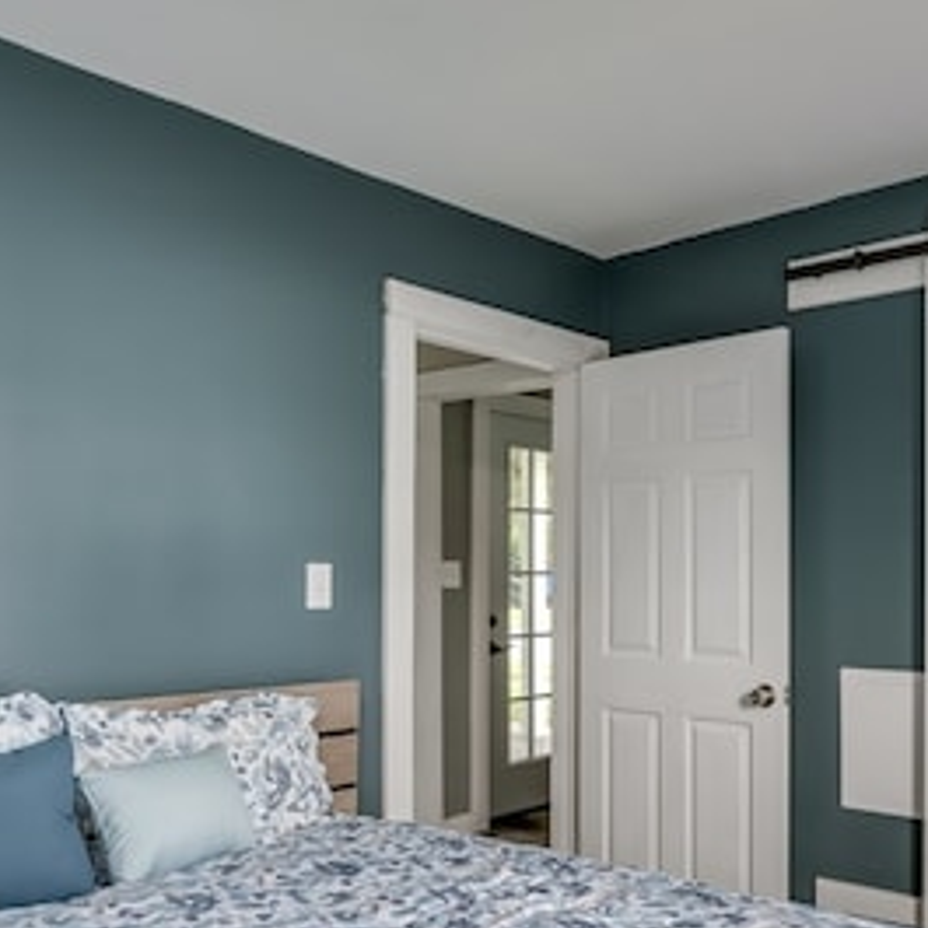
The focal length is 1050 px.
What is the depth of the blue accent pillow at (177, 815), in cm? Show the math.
Opposite edges: (91, 832), (245, 790)
Real span ≈ 33.8 cm
Apparent span = √((245 - 91)² + (832 - 790)²) = 160 px
Distance = focal length × real span / apparent span = 1050 × 33.8 / 160 = 221.8 cm
